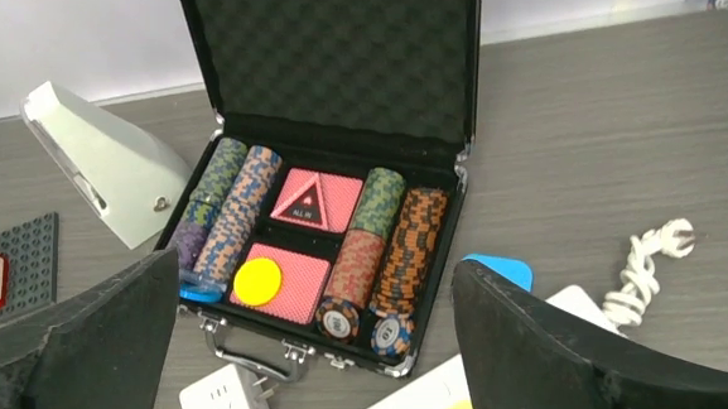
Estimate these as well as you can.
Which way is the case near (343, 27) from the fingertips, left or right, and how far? right: 19 millimetres
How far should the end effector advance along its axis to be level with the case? 367 millimetres
